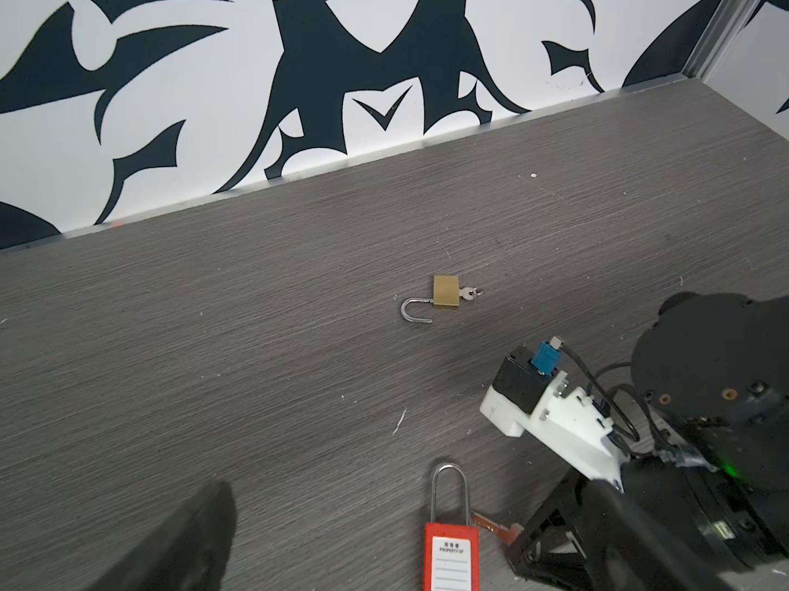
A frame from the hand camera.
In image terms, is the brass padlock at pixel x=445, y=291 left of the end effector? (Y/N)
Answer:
N.
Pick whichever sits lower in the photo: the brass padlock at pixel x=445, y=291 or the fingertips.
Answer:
The fingertips are lower in the photo.
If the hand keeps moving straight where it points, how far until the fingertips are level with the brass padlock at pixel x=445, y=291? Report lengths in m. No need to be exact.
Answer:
Around 0.29 m forward.
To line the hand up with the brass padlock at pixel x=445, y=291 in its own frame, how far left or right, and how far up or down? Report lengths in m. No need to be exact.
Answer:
Move 0.05 m right and 0.09 m down.
